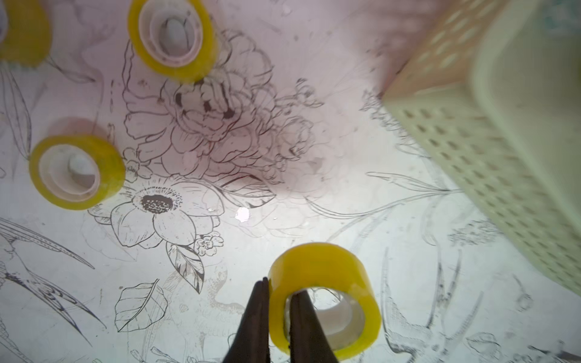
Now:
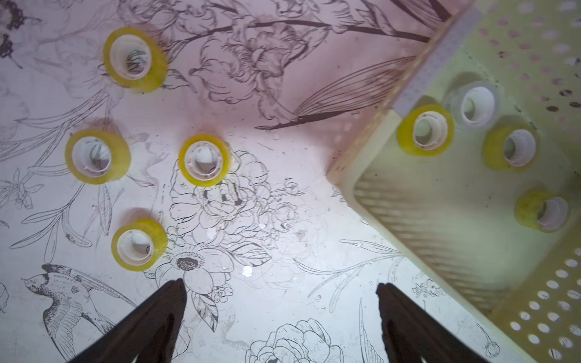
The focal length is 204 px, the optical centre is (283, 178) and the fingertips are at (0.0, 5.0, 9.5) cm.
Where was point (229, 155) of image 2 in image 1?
[213, 36]
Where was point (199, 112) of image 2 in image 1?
out of view
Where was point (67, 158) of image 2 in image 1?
out of view
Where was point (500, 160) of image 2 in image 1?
out of view
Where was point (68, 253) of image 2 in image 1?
out of view
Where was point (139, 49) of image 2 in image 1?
out of view
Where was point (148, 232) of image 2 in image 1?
[88, 151]
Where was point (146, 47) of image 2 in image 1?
out of view
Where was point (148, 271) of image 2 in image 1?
[99, 213]
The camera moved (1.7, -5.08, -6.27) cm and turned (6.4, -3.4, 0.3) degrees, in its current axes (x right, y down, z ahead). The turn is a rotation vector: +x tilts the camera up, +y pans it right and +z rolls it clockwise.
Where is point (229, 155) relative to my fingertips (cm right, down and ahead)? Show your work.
Match in image 1: (213, 36)
Lens distortion: small
With the camera's turn undone = (213, 36) rotated by (-6.4, 3.4, -0.3) degrees = (230, 70)
Parallax in y = 70 - 155 = -85 px
Pixels from centre = 70 - 178 = -108 px
Depth = (focal length * move down - pixels from centre * move ahead) / parallax = (204 * (-5.08) - (-108) * (-6.27)) / (-85) = (-1036.32 - 677.16) / (-85) = -1713.48 / (-85) = 20.2 cm
Right of the camera ~ -5.4 cm
Down from the camera ~ -2.1 cm
Offset = (right, down, depth) - fingertips = (-5.4, -2.1, 20.2) - (0.0, 5.0, 9.5) = (-5.4, -7.1, 10.7) cm
Between the fingers? no
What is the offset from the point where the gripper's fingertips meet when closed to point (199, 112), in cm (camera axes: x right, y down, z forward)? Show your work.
Match in image 1: out of view, so can't triangulate
Estimated depth ~ 20.6 cm
Right of the camera ~ -8.4 cm
Down from the camera ~ -6.2 cm
Offset = (right, down, depth) - fingertips = (-8.4, -6.2, 20.6) - (0.0, 5.0, 9.5) = (-8.4, -11.2, 11.1) cm
Between the fingers? no
